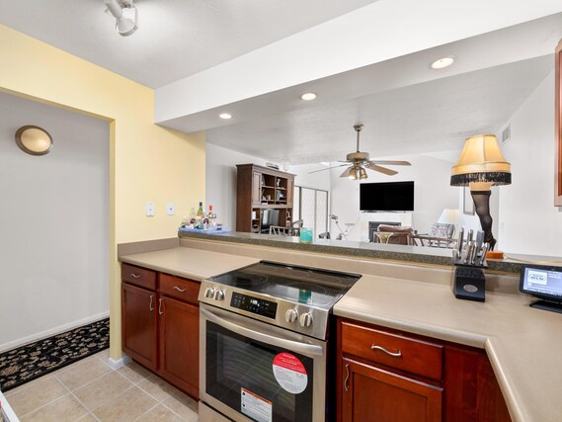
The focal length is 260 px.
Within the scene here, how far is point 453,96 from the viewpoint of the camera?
8.05ft

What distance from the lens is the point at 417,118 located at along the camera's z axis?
3044 millimetres

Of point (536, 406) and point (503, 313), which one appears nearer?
point (536, 406)

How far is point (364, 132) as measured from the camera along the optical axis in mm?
3614

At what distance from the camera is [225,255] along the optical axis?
2168 millimetres

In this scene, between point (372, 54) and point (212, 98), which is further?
point (212, 98)

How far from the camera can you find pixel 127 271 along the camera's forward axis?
1985 millimetres

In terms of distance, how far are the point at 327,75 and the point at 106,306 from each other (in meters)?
3.19

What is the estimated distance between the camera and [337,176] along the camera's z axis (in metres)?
7.93

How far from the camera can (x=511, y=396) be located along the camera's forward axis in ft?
2.01

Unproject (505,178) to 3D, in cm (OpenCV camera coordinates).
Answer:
(108, -16, 132)

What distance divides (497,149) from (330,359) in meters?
1.30

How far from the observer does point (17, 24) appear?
144 centimetres

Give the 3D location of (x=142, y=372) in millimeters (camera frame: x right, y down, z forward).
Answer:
(-1083, 1257, 1977)

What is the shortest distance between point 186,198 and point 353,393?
2169 millimetres

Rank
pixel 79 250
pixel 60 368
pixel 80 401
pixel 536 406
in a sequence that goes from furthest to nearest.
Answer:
1. pixel 79 250
2. pixel 60 368
3. pixel 80 401
4. pixel 536 406

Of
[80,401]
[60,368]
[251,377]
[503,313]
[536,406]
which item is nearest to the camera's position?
[536,406]

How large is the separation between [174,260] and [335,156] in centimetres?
424

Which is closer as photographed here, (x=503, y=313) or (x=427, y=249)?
(x=503, y=313)

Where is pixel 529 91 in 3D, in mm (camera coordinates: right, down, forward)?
(2132, -1027, 2346)

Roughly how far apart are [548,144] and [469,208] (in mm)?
3751

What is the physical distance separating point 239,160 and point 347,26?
348 centimetres

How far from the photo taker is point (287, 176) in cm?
534
